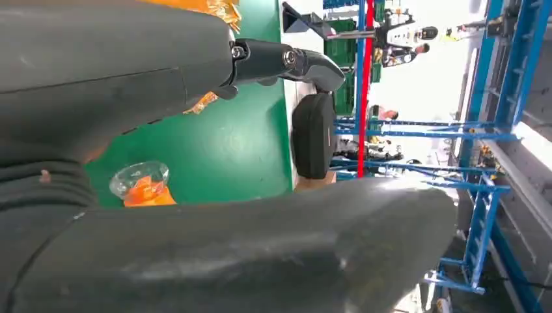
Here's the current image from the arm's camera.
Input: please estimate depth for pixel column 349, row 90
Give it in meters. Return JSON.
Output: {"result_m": 2.99}
